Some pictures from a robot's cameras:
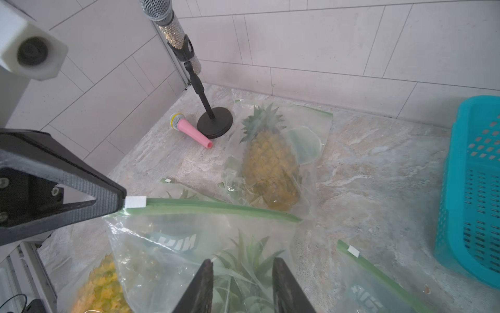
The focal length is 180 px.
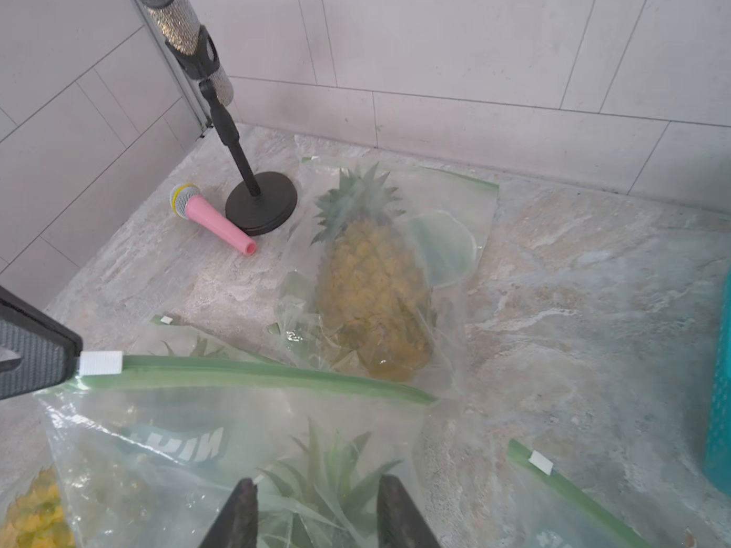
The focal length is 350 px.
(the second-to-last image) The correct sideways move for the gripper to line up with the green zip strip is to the right.
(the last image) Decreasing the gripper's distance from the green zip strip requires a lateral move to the right.
